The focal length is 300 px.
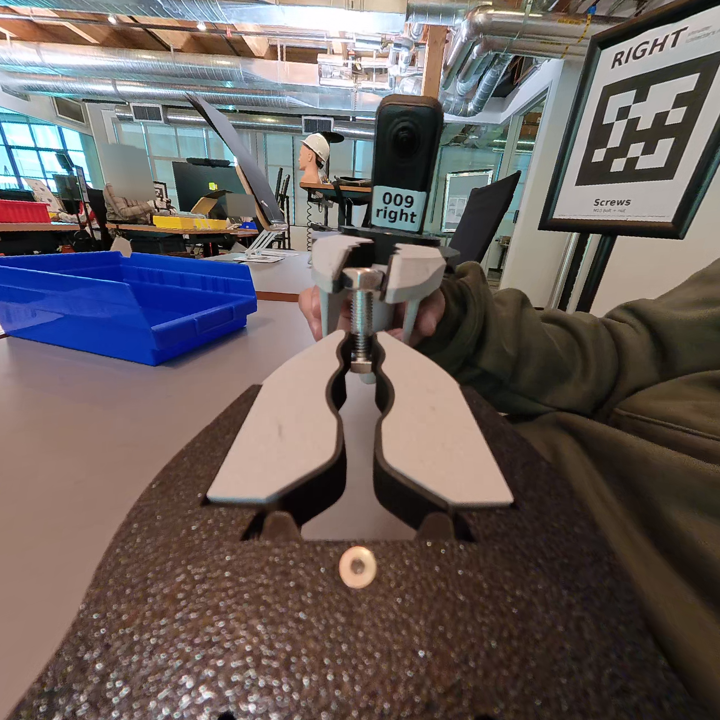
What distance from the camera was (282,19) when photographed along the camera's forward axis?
111.09 inches

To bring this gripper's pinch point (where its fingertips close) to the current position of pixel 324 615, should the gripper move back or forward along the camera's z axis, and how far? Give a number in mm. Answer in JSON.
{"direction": "back", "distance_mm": 99}

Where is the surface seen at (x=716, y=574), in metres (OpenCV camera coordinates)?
(0.161, 0.097, 0.136)

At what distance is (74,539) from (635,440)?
34.3cm

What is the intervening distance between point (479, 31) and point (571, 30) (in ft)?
2.48

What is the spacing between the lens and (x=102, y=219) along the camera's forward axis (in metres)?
3.02

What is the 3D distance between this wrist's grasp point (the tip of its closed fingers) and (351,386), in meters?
0.22

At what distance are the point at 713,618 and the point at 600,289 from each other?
353.6cm

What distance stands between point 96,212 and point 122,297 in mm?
3789

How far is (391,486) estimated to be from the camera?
70 millimetres

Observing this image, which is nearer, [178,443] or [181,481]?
[181,481]

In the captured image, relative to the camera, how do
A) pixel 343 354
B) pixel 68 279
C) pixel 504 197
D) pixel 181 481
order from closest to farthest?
pixel 181 481 < pixel 343 354 < pixel 68 279 < pixel 504 197

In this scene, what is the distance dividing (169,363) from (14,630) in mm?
287

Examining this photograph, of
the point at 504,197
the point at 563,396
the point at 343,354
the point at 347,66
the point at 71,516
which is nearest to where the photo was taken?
the point at 343,354

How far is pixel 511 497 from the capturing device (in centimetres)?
6.4

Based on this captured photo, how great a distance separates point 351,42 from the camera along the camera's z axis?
12.198 ft

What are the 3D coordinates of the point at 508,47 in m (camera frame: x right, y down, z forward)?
(1.347, -2.835, 2.737)

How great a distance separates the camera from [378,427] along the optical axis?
8.0 centimetres

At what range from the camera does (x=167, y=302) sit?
567 millimetres

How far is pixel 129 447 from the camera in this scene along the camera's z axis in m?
0.24

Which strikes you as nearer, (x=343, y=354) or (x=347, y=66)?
(x=343, y=354)

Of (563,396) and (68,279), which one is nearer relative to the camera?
(563,396)

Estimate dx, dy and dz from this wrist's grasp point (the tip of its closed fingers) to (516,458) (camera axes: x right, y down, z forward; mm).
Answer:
(38, 34, -71)

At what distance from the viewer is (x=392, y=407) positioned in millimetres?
87

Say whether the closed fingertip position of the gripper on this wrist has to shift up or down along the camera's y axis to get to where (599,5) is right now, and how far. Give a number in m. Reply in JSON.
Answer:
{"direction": "up", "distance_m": 3.141}

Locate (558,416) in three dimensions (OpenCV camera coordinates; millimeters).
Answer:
(173, 49, 264)

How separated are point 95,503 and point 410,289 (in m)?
0.24
